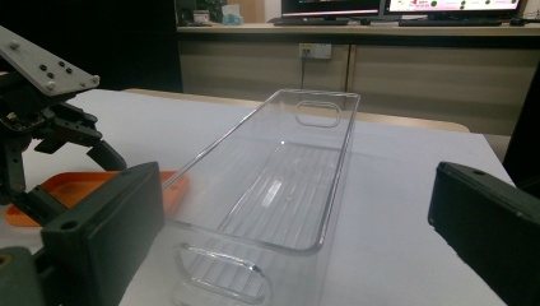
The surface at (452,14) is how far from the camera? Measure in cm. Approximately 146 centimeters.
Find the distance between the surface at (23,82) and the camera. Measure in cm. It's 21 centimeters away.
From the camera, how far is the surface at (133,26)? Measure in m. Approximately 1.39 meters.
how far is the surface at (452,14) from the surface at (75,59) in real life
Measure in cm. approx 188 centimeters
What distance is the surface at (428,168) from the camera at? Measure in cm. Roughly 31 centimeters.
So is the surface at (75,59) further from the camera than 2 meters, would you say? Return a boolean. false
